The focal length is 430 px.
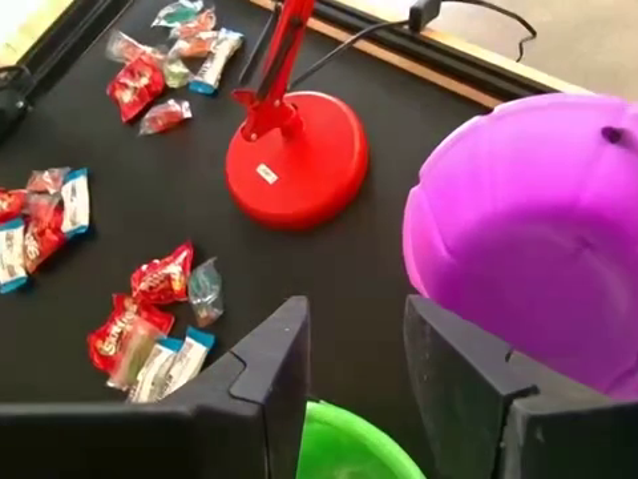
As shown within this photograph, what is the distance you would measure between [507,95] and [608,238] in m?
0.16

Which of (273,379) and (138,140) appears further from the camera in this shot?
(138,140)

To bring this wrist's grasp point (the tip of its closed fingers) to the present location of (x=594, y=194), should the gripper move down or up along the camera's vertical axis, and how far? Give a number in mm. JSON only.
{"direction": "up", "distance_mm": 51}

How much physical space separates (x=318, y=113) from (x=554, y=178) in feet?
0.74

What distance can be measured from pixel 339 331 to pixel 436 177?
172 millimetres

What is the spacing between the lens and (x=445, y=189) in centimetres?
29.2

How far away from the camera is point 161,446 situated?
0.04m

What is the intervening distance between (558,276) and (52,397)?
49.9 centimetres

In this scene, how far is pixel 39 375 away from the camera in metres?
0.46

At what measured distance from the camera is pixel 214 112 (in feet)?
1.69

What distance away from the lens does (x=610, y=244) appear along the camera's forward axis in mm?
318

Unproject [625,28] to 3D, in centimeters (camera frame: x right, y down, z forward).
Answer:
(95.4, -65.7, 132.4)

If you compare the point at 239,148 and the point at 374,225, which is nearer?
the point at 374,225

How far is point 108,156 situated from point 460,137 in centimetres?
45.1

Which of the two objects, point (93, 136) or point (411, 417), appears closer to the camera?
point (411, 417)

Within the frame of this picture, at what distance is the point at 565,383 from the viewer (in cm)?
6.3

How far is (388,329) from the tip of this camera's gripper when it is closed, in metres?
0.27

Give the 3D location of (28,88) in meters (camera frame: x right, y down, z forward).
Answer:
(-0.418, -0.217, 0.618)

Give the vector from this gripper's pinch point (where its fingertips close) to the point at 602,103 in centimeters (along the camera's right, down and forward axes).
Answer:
(15.3, -9.8, 13.8)

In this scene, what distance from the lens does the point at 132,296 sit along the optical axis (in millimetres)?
448

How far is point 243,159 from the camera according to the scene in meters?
0.44

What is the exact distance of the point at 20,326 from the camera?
19.42 inches

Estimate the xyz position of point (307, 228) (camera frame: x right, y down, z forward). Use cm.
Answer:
(-1.1, -1.1, 42.1)

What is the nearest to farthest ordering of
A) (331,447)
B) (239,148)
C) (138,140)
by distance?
1. (331,447)
2. (239,148)
3. (138,140)

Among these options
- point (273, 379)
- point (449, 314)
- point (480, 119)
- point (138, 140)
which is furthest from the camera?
point (138, 140)

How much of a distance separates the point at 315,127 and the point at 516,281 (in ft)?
0.76

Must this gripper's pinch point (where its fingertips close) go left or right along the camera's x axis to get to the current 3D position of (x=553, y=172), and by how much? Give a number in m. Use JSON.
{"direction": "right", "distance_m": 0.156}
